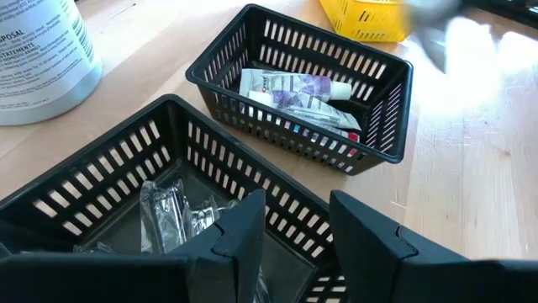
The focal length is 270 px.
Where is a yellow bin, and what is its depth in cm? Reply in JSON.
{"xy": [366, 20], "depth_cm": 29.9}
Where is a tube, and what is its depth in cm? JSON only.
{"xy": [262, 81], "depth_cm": 25.0}
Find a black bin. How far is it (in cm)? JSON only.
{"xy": [266, 41], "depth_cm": 25.8}
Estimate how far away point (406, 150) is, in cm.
24.9
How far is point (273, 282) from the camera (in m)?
0.169
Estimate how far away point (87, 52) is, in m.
0.212
